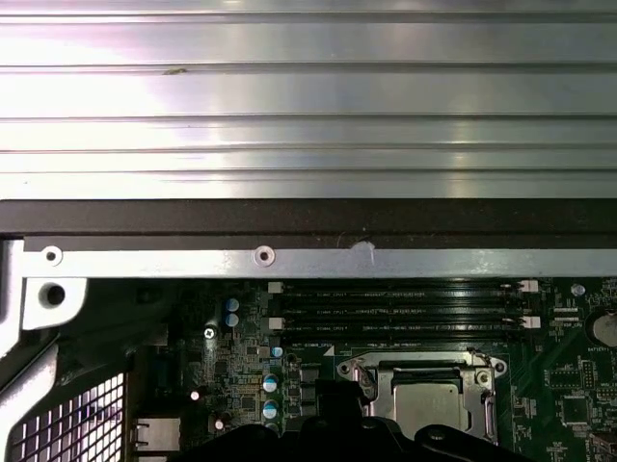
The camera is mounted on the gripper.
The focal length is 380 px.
Compare the point at column 590, row 100 with the cpu seen at column 429, row 398: which one is closer to the camera? Reply in plain English. That's the cpu seen at column 429, row 398.
please estimate depth for the point at column 251, row 173
I need it in metres. Reply in plain English. That's 0.272 m.
Is the gap between the camera and the point at column 68, row 42 smaller than 0.6 m? Write 1 for yes and 0 for no. 1
Which of the point at column 171, row 145 and the point at column 350, row 325 is at the greater distance from the camera? Reply in plain English. That's the point at column 171, row 145.
